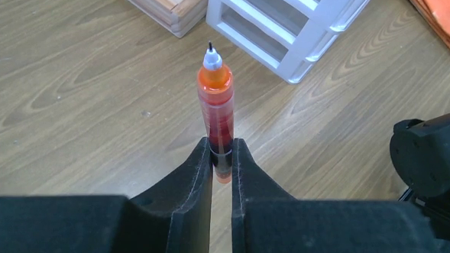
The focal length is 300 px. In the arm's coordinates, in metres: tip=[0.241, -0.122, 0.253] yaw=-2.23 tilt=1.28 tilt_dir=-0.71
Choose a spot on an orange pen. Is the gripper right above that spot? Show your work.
Orange pen: at (215, 76)
Where the gripper would land: (200, 196)
Gap right in the picture ≈ -0.012 m, after correcting for the viewing angle (in raw pixels, the point is right of the landing spot)
Gap up in the picture ≈ -0.003 m
Picture right, in the arm's axes = (cos(yaw), sin(yaw)) = (cos(-2.23), sin(-2.23)) = (-0.612, -0.790)
Picture up, in the arm's axes = (-sin(yaw), cos(yaw)) = (0.790, -0.612)
Move = gap right · picture right + gap up · picture up = -0.012 · (-0.612, -0.790) + (-0.003) · (0.790, -0.612) = (0.005, 0.011) m
Target = tip + move = (0.241, -0.122) + (0.005, 0.011) = (0.246, -0.111) m
Distance to move = √(0.005² + 0.011²) = 0.012 m
Lined up (within 0.02 m)? 0.012 < 0.02, so yes
